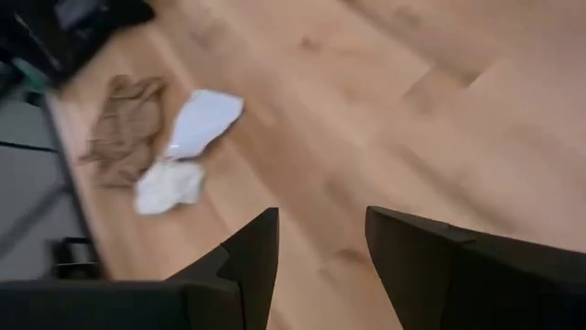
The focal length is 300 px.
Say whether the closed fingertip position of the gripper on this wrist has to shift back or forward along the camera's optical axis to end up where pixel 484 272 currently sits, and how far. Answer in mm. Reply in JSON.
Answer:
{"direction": "back", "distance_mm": 57}

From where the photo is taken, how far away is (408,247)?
2.84 inches

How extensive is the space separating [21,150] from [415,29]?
0.551 m

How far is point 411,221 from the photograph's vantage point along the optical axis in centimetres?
8.5

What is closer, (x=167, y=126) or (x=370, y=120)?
(x=370, y=120)

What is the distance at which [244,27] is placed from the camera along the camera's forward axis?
33.5 centimetres

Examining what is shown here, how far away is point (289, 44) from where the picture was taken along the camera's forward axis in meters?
0.303

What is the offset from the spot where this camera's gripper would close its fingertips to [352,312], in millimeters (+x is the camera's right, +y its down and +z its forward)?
(31, 86, 103)

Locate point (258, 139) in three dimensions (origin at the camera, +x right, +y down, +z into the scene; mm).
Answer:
(-34, -26, 284)

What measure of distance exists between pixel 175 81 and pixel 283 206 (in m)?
0.215

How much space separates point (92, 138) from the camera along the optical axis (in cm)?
35.2

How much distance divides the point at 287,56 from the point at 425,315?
0.278 metres

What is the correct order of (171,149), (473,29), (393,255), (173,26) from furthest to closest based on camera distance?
1. (173,26)
2. (171,149)
3. (473,29)
4. (393,255)

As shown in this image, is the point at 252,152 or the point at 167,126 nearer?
the point at 252,152

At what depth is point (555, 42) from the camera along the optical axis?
0.692 feet

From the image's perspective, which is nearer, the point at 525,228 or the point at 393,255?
the point at 393,255

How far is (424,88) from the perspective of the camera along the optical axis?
0.237 meters

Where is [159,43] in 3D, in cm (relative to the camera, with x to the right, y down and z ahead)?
(-17.6, -16.1, 38.5)

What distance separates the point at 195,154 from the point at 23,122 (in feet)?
1.225

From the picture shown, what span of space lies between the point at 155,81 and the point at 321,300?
12.15 inches

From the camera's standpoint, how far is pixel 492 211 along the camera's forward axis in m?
0.197

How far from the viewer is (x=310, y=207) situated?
246 millimetres

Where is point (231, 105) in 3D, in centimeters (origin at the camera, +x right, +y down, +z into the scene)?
(-6.4, -6.2, 30.2)

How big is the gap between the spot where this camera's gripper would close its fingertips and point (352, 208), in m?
0.129

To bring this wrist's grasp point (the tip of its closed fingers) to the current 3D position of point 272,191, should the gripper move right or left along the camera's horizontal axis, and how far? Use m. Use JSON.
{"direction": "left", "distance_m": 0.030}

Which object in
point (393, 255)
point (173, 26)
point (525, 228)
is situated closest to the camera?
point (393, 255)

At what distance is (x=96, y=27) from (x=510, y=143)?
0.521 m
